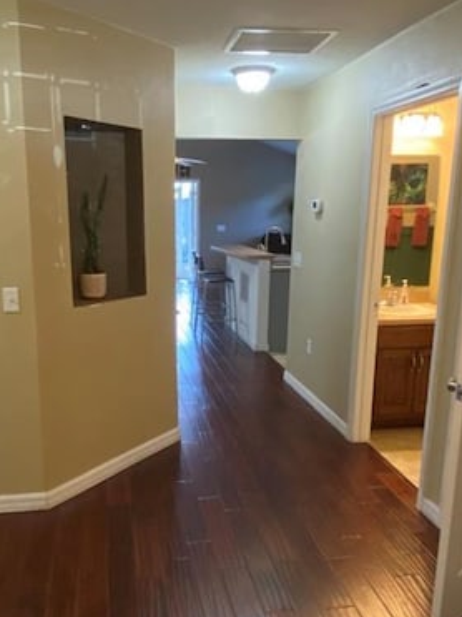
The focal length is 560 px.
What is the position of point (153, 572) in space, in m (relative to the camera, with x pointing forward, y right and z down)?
(2.50, -0.36, 1.21)

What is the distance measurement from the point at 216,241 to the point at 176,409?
19.7 feet

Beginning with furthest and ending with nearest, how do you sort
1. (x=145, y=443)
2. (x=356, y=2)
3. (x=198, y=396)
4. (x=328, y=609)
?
(x=198, y=396) > (x=145, y=443) > (x=356, y=2) > (x=328, y=609)

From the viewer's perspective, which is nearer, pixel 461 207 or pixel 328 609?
pixel 328 609

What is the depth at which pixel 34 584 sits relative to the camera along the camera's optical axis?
2.36m

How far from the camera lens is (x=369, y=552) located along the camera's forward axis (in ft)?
8.97

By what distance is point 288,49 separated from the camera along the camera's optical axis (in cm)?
361

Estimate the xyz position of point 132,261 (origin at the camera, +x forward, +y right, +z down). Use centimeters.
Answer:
(346, -63, -28)

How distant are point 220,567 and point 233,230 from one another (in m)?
7.68

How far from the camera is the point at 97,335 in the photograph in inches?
125

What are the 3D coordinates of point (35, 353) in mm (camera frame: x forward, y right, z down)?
(2793, -1008, 236)

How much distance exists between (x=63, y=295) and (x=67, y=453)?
0.89 m

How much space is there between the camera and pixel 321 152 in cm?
461

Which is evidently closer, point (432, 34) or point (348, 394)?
point (432, 34)

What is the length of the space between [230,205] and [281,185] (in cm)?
96

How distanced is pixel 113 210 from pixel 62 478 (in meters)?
1.59

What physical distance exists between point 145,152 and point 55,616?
2492mm

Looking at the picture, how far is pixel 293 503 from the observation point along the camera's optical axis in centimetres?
317

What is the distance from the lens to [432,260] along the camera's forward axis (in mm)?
4630

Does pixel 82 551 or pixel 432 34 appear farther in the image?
pixel 432 34

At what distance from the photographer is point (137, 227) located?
11.3 feet

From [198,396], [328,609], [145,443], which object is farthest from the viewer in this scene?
[198,396]

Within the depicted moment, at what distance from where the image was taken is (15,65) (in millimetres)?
2583
